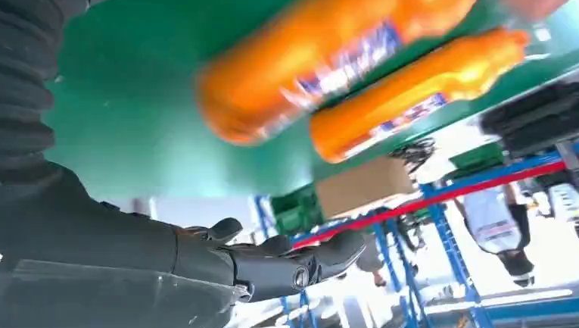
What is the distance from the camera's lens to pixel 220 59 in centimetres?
30.5

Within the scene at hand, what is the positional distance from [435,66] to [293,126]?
0.218 m

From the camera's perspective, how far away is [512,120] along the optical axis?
746 mm

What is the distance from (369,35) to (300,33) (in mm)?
52

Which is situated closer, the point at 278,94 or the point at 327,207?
the point at 278,94

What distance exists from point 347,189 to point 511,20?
622mm

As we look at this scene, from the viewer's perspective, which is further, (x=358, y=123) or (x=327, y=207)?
(x=327, y=207)

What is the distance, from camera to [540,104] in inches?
28.58

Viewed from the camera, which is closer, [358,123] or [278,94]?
[278,94]

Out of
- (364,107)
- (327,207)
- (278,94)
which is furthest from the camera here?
(327,207)

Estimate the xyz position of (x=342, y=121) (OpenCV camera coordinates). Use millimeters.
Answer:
(73, -59, 456)

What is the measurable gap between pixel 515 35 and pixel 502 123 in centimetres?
46.7

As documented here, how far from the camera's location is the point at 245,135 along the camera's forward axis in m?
0.324

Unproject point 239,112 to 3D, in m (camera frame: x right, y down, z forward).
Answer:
(-0.046, -0.048, 0.302)

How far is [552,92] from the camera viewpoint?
2.345 feet

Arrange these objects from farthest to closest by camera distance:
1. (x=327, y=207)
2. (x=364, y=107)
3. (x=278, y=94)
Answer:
(x=327, y=207) > (x=364, y=107) > (x=278, y=94)

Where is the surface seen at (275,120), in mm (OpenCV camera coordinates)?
(-13, -42, 314)

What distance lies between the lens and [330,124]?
0.465 meters

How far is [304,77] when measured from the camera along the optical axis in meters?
0.275

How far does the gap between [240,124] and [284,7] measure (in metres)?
0.109

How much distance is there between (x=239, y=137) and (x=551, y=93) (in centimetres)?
73.7

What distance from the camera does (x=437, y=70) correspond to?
15.32 inches

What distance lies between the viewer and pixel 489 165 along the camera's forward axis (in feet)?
7.624
